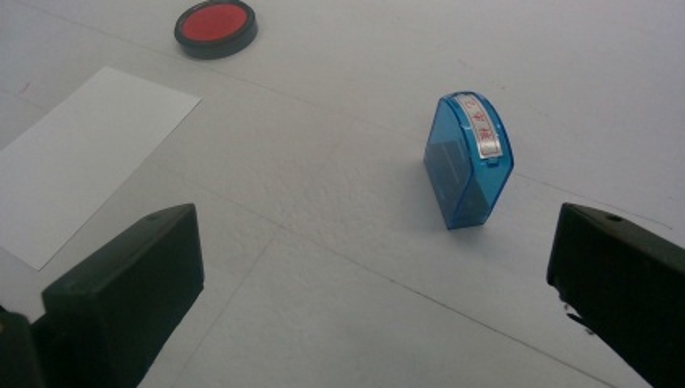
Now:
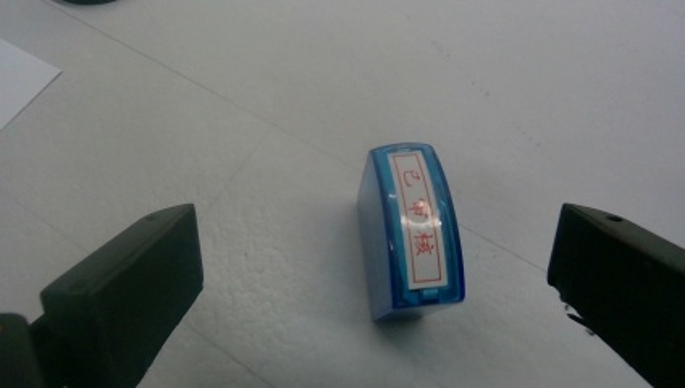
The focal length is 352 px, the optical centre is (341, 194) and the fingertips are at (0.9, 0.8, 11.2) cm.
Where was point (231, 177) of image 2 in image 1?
[331, 151]
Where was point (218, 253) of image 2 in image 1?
[330, 198]
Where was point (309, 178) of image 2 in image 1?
[386, 148]
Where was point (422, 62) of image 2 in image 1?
[453, 72]
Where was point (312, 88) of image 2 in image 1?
[378, 94]
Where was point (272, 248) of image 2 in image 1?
[367, 192]
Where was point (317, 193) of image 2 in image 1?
[393, 156]
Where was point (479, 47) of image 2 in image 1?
[492, 60]
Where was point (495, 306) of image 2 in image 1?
[535, 215]
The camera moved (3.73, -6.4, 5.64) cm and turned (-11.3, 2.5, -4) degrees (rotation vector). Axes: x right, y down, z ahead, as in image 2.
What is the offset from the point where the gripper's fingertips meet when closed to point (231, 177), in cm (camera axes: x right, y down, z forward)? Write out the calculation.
In image 1: (331, 151)
Lens distortion: small
Without the rotation = (331, 151) rotated by (11.3, -2.5, 4) degrees = (320, 77)
Disparity in y = 77 - 177 = -100 px
Pixels from centre = 77 - 194 = -117 px
Depth = (focal length × move down - pixels from centre × move ahead) / disparity = (352 × (-6.4) - (-117) × 5.64) / (-100) = (-2252.8 - (-659.88)) / (-100) = -1592.92 / (-100) = 15.9 cm
Right of the camera = (x - centre x) × depth / focal length = (231 - 341) × 15.9 / 352 = -5.0 cm
Down from the camera = (y - centre y) × depth / focal length = (177 - 194) × 15.9 / 352 = -0.8 cm
Offset = (right, down, depth) - fingertips = (-5.0, -0.8, 15.9) - (0.9, 0.8, 11.2) = (-5.9, -1.6, 4.7) cm
Between the fingers? no
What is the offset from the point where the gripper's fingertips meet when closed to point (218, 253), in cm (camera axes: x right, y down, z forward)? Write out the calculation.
In image 1: (330, 198)
Lens distortion: small
Without the rotation = (330, 198) rotated by (11.3, -2.5, 4) degrees = (316, 126)
Disparity in y = 126 - 253 = -127 px
Pixels from centre = 126 - 194 = -68 px
Depth = (focal length × move down - pixels from centre × move ahead) / disparity = (352 × (-6.4) - (-68) × 5.64) / (-127) = (-2252.8 - (-383.52)) / (-127) = -1869.28 / (-127) = 14.7 cm
Right of the camera = (x - centre x) × depth / focal length = (218 - 341) × 14.7 / 352 = -5.1 cm
Down from the camera = (y - centre y) × depth / focal length = (253 - 194) × 14.7 / 352 = 2.5 cm
Offset = (right, down, depth) - fingertips = (-5.1, 2.5, 14.7) - (0.9, 0.8, 11.2) = (-6.0, 1.7, 3.5) cm
Between the fingers? no
